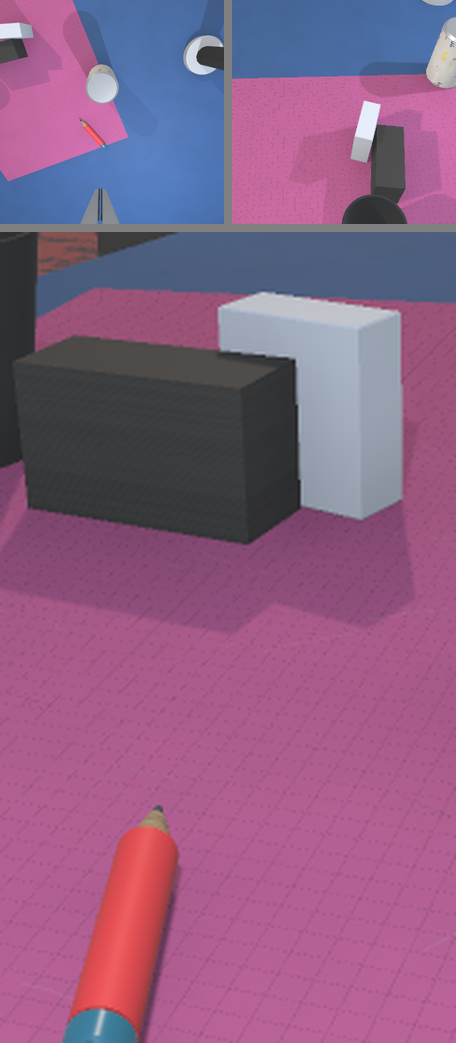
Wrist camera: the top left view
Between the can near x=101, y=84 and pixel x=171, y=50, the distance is twenty-two centimetres.
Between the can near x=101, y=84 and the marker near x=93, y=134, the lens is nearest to the can.
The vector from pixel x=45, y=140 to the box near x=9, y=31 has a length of twenty-nine centimetres.
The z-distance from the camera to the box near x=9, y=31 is thirty-nine centimetres.
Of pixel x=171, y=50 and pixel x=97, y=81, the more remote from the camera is pixel x=171, y=50.
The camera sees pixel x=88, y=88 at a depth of thirty-nine centimetres.
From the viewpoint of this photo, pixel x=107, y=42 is forty-eight centimetres away.
